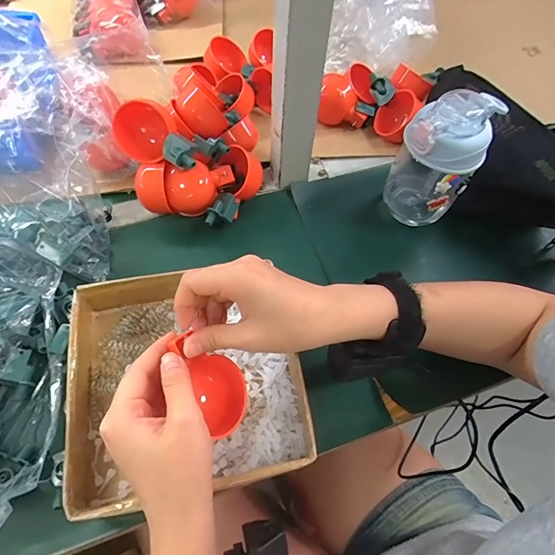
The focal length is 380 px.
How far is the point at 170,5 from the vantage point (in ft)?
2.107

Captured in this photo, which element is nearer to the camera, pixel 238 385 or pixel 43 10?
pixel 238 385

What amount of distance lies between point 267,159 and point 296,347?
1.029ft

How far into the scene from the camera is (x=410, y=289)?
30.4cm

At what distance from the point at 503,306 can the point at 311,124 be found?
26.4 cm

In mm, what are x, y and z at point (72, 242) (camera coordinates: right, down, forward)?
(-210, -36, 387)

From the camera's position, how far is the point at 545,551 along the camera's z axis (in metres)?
0.230

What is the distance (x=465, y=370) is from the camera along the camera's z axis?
363 millimetres

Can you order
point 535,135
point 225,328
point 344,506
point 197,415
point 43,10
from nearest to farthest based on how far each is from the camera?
point 197,415
point 225,328
point 535,135
point 344,506
point 43,10

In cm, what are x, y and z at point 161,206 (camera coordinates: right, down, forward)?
(-13.2, -8.1, 42.8)

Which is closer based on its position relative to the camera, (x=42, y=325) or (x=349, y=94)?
(x=42, y=325)

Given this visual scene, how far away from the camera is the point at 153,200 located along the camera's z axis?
425 mm

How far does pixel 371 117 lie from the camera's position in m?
0.530

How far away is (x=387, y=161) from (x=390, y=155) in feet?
0.036

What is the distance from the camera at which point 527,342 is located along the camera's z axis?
0.319 metres

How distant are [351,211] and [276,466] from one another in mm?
311

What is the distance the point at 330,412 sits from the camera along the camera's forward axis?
1.169 feet

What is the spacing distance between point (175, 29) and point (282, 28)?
16.89 inches

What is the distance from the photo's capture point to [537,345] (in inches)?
11.99

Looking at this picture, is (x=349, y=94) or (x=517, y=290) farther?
(x=349, y=94)

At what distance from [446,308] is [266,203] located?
25.5 cm

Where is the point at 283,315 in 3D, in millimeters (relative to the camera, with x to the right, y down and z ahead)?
(4, 26, 260)

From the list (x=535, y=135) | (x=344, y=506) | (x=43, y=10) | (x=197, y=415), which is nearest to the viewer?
(x=197, y=415)
